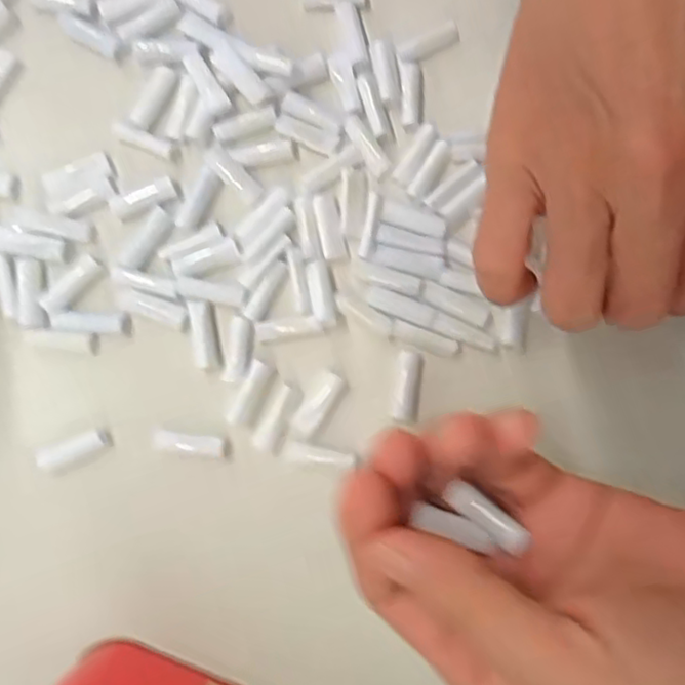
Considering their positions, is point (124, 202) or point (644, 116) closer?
point (644, 116)

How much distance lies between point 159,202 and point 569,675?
8.31 inches

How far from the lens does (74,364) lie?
0.262 metres

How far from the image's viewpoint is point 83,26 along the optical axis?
0.267 meters

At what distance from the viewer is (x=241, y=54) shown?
0.261 metres

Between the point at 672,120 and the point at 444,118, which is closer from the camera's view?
the point at 672,120

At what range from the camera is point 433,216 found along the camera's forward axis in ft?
0.850

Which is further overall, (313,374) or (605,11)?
(313,374)

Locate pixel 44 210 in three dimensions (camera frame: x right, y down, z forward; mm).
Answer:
(-115, -51, 261)

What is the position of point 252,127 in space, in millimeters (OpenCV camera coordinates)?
(-36, -85, 267)

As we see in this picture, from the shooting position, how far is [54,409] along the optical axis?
26.2 centimetres

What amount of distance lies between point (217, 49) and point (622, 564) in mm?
228

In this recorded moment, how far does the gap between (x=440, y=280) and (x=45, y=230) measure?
0.504ft

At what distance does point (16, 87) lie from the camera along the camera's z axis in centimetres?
27.4

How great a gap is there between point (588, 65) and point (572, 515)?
0.132 m

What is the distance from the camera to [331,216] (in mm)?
261

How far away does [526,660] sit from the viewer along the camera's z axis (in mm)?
164

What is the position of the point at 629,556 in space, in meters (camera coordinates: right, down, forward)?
(0.080, 0.059, 0.187)

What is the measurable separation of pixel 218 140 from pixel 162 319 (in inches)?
2.92

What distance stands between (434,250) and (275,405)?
0.085m

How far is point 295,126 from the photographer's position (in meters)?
0.266
